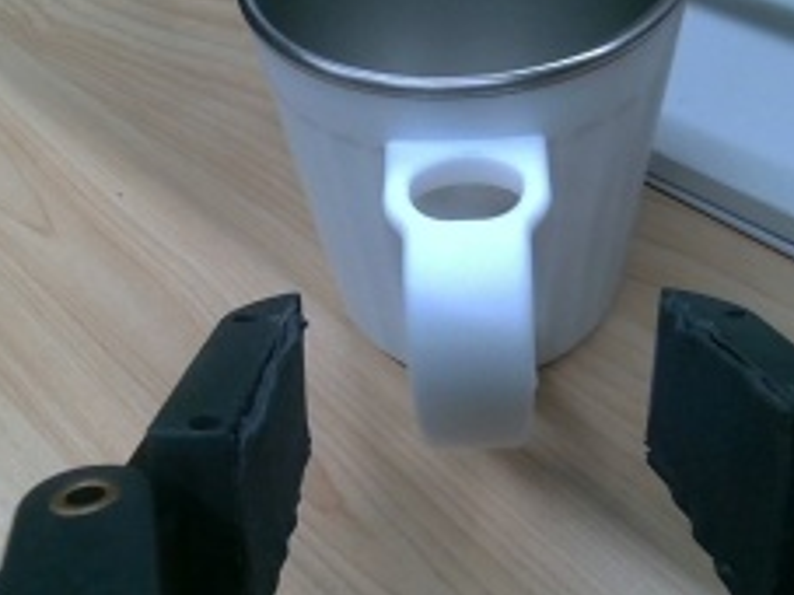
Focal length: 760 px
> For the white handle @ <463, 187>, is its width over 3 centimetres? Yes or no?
No.
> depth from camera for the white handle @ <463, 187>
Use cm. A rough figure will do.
13 centimetres.
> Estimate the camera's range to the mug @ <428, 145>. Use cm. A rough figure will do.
The mug @ <428, 145> sits about 13 centimetres away.
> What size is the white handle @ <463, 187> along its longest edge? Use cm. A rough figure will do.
My estimate is 5 centimetres.
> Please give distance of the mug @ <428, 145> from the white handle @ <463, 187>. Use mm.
Best guess: 10 millimetres.
